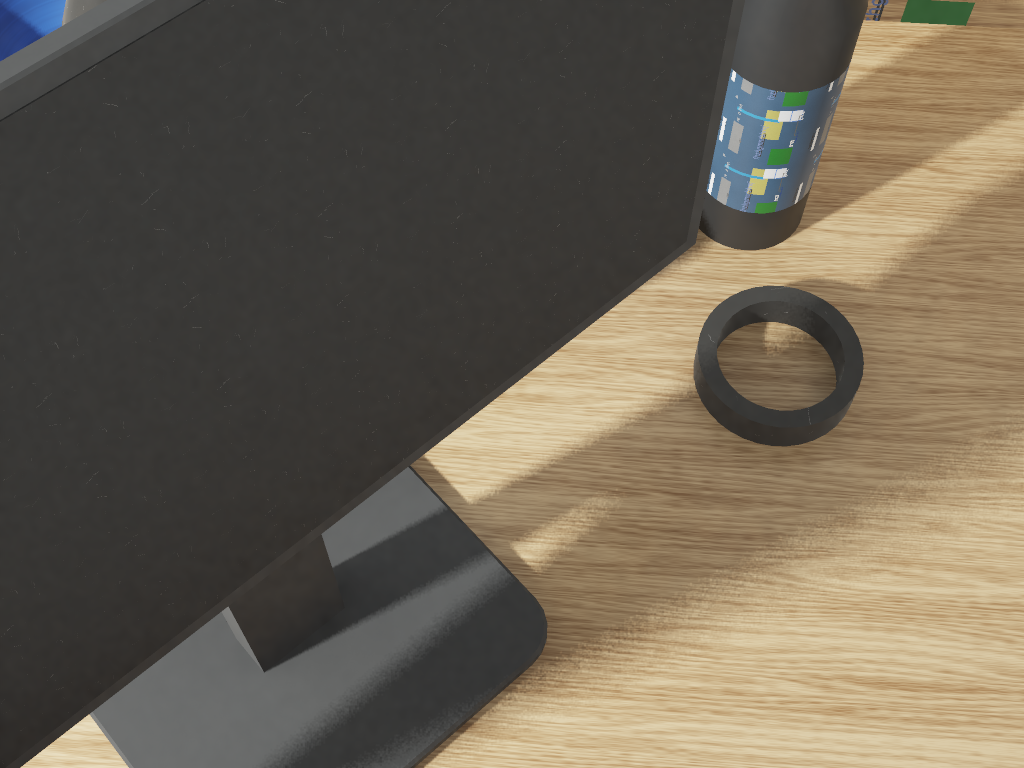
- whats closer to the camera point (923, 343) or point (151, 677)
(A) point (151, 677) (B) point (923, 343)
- (A)
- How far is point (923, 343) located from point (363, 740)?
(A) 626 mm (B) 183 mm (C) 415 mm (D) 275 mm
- (C)
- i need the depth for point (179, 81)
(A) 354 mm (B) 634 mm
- (A)
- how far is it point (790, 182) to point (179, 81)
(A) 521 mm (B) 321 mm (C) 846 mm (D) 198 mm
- (A)
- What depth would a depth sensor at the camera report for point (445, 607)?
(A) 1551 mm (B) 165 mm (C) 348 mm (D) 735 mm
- (D)
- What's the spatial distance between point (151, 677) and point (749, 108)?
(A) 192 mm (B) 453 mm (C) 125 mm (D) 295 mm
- (B)
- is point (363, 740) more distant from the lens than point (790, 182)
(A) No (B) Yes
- (A)
